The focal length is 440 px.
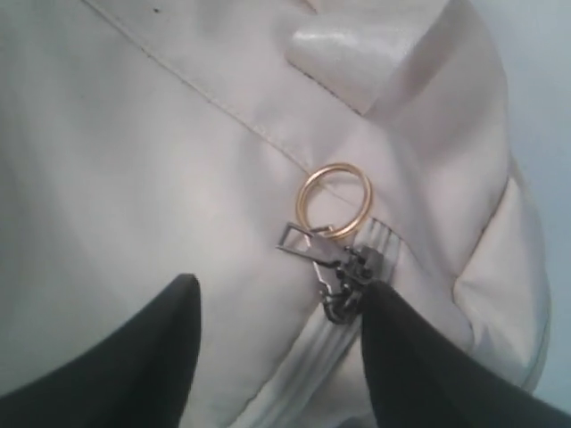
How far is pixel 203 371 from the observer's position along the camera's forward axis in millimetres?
160

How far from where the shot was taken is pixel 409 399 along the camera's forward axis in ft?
0.275

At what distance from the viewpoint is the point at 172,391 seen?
9.4 centimetres

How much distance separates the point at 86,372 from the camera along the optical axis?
0.233 feet

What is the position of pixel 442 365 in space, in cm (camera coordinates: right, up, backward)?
(2.8, -3.0, -7.9)

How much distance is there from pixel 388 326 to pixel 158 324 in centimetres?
4.9

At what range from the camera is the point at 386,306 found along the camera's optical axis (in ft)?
0.331

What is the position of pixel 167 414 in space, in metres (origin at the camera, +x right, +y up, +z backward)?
(-0.024, -0.045, -0.091)

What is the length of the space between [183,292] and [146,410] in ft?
0.098

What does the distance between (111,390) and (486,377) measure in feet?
0.199

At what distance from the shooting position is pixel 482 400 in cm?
6.8

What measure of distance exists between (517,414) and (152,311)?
68 millimetres

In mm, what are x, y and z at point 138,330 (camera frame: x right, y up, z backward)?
(-28, -26, -85)

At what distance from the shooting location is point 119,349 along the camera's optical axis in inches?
3.10

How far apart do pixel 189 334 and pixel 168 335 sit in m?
0.017

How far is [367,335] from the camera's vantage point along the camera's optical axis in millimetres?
112

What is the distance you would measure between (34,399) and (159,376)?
2.5 cm

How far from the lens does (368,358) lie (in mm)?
111
